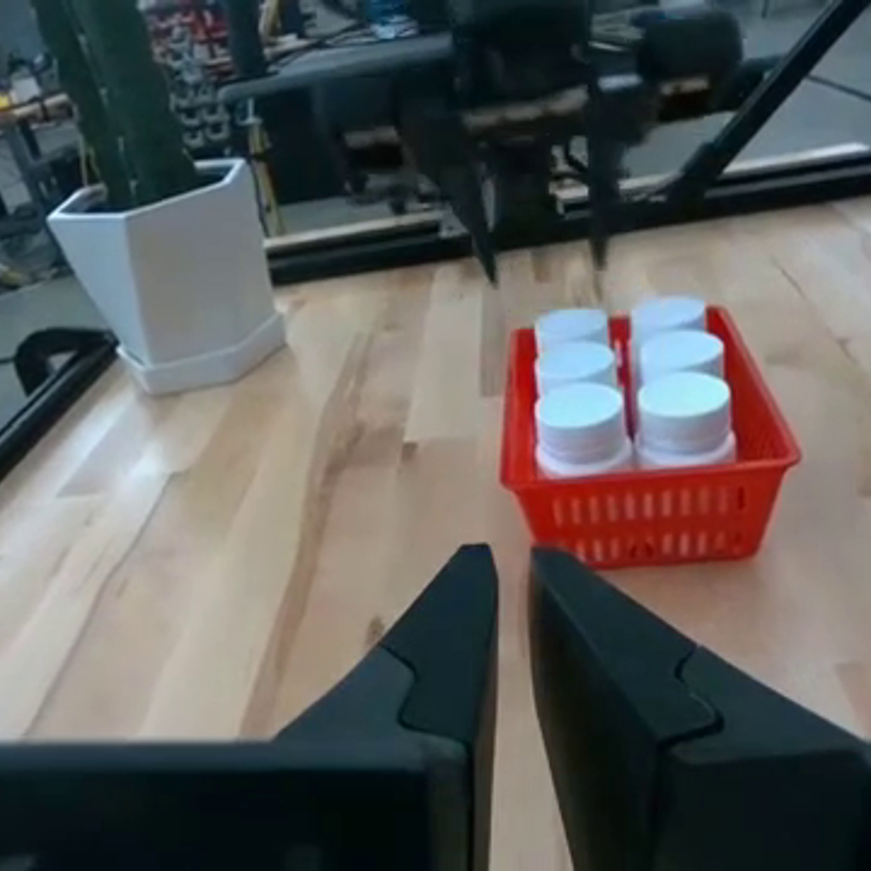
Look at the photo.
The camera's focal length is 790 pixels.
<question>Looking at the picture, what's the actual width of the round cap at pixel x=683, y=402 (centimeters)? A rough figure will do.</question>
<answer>3</answer>
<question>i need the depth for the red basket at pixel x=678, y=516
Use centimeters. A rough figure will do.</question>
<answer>28</answer>
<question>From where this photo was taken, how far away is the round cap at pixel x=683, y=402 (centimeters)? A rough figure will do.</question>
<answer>28</answer>
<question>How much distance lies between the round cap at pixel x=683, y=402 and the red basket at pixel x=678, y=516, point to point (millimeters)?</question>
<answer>41</answer>
